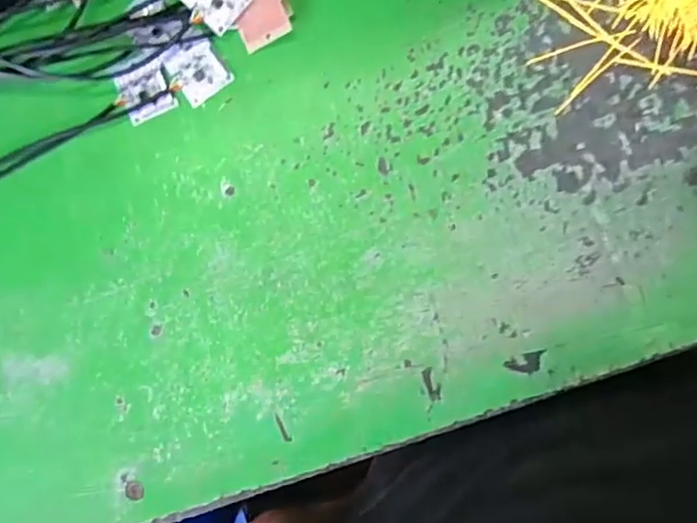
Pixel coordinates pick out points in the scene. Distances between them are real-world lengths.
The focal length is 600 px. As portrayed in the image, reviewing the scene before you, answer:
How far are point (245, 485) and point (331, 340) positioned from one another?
8.2 cm

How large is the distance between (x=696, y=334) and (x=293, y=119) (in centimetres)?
21.7

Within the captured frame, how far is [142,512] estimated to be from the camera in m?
0.298

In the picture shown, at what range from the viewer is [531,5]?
0.960ft

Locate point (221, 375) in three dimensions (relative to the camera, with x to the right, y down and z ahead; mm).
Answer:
(-63, 56, 297)

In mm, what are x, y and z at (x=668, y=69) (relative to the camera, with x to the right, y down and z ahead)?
(153, -92, 292)

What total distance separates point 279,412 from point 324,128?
141 millimetres

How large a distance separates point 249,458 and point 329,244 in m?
0.112

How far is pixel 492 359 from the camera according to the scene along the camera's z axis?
29.6 centimetres

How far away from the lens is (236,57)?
0.294m

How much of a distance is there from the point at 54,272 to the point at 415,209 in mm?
183

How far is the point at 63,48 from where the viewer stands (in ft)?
0.943

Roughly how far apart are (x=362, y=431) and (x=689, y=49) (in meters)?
0.239

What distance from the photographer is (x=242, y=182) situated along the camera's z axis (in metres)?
0.295

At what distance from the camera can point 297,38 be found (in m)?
0.295

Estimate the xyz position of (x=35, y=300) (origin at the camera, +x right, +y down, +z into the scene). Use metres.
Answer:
(-0.157, 0.019, 0.295)

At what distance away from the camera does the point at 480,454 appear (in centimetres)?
33.7

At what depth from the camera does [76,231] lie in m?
0.295
